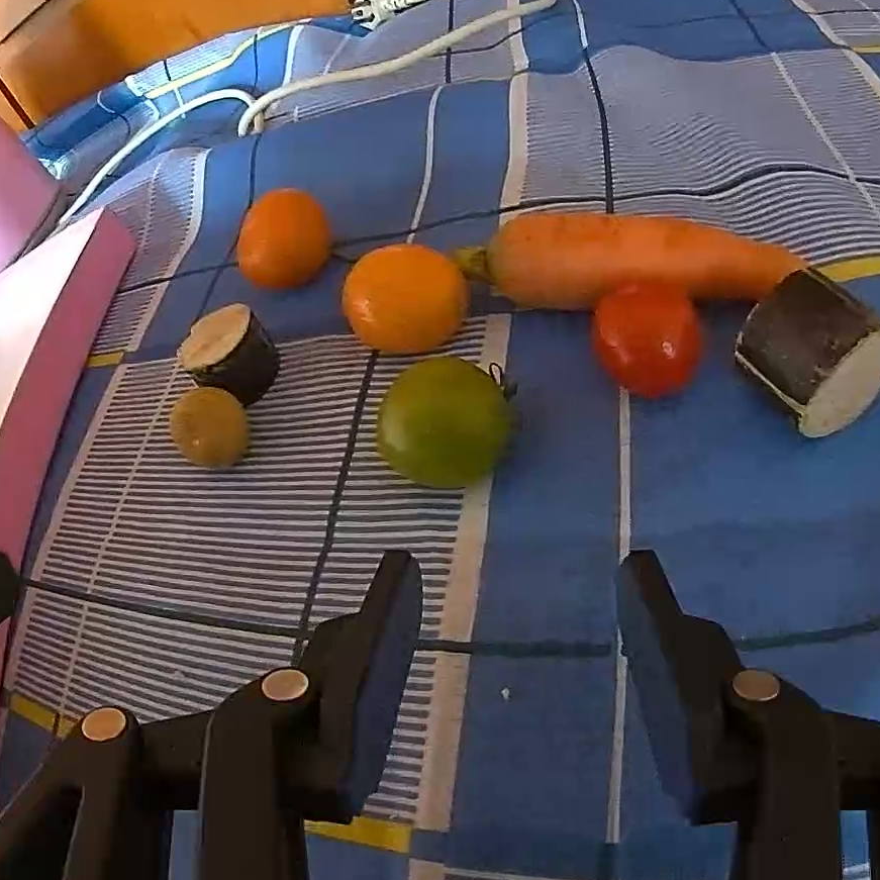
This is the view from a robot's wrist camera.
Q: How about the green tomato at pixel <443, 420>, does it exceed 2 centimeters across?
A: Yes.
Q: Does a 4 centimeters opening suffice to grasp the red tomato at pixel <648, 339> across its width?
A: Yes.
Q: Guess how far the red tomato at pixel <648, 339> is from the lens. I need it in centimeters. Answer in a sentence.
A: The estimated depth of the red tomato at pixel <648, 339> from the camera is 15.2 centimeters.
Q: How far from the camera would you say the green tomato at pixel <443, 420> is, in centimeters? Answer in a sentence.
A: Measured from the camera, the green tomato at pixel <443, 420> is 14.7 centimeters away.
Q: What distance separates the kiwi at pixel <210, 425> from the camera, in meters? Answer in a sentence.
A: In camera coordinates, the kiwi at pixel <210, 425> has a depth of 0.174 meters.
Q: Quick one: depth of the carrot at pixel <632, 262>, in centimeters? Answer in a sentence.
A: The estimated depth of the carrot at pixel <632, 262> from the camera is 16.5 centimeters.
